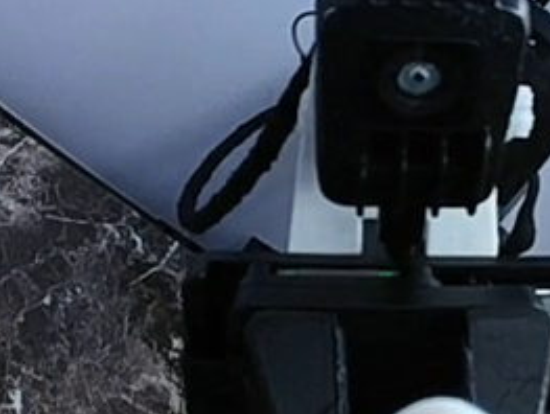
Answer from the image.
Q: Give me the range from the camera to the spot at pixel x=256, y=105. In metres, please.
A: 0.667 metres.
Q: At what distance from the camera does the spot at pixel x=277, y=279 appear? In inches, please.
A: 6.6 inches.
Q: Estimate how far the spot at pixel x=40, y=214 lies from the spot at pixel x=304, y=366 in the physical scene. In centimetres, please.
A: 47.8 centimetres.
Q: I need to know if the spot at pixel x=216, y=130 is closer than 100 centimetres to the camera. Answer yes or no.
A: Yes.
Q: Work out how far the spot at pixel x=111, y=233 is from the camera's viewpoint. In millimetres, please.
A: 614 millimetres.
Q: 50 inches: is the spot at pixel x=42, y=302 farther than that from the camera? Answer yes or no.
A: No.
